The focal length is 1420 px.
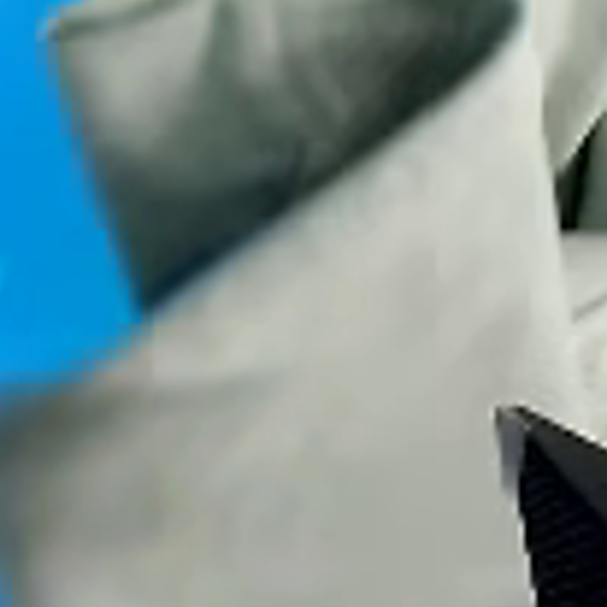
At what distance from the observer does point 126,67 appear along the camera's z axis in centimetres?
24.0

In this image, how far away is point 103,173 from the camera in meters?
0.244

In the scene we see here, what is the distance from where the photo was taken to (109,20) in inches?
9.18

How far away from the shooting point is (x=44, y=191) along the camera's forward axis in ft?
0.768

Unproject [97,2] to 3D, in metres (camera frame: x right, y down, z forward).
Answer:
(-0.034, -0.050, 0.230)

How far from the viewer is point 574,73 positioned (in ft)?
1.197

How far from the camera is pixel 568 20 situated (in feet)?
1.157

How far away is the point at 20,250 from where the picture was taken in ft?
0.769

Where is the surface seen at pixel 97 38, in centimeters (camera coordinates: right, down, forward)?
(-3.4, -4.4, 23.2)

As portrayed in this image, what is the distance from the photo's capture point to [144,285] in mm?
261

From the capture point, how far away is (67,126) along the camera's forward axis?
23.4cm

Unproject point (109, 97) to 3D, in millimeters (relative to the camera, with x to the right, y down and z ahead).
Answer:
(-33, -35, 239)
